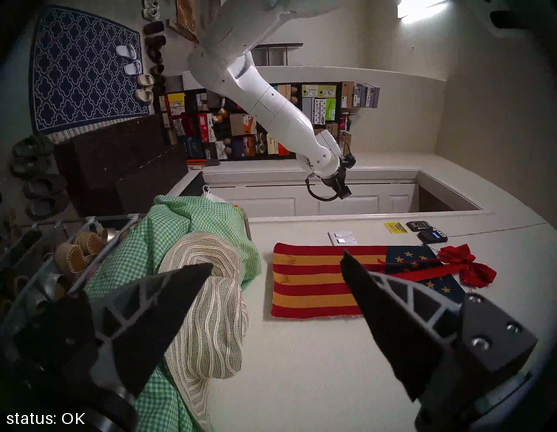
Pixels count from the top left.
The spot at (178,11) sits 204 cm from the camera.
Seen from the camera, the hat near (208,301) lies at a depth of 36 cm.
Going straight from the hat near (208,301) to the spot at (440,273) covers 86 cm.
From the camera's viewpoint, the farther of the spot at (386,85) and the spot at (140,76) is the spot at (386,85).
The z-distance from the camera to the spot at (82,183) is 95 cm.
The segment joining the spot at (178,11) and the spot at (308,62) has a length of 240 cm.
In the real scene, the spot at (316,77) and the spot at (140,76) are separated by 160 cm, point to point.
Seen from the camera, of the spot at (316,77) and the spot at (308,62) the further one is the spot at (308,62).
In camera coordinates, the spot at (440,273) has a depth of 74 cm.
